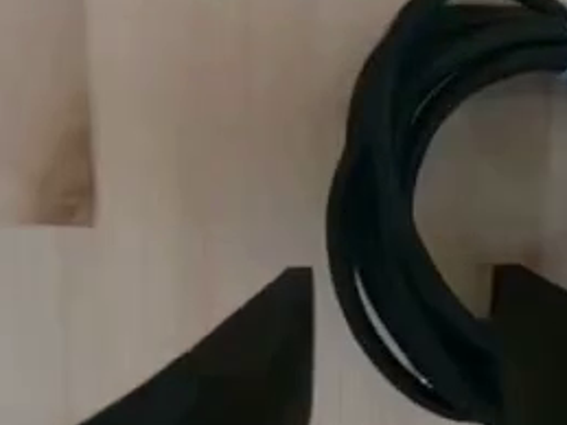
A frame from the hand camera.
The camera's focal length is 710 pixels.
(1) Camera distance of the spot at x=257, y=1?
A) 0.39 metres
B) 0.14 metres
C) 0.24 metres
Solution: B) 0.14 metres
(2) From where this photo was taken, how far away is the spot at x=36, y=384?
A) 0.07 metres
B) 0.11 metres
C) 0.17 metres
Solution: C) 0.17 metres
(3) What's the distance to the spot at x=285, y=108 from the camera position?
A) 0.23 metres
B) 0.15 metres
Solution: B) 0.15 metres
